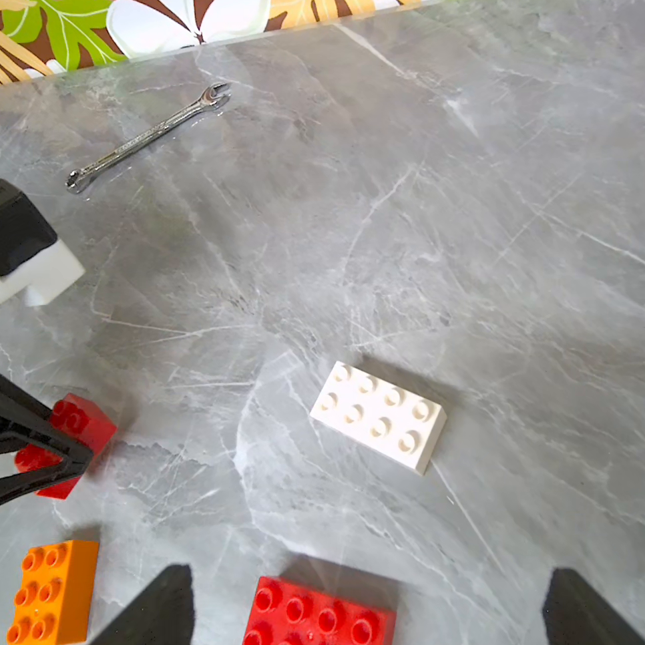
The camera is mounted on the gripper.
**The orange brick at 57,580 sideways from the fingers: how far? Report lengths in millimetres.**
173 left

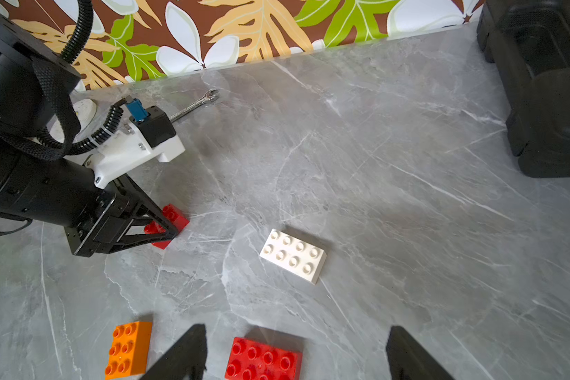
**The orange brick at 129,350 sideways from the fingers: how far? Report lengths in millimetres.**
179 left

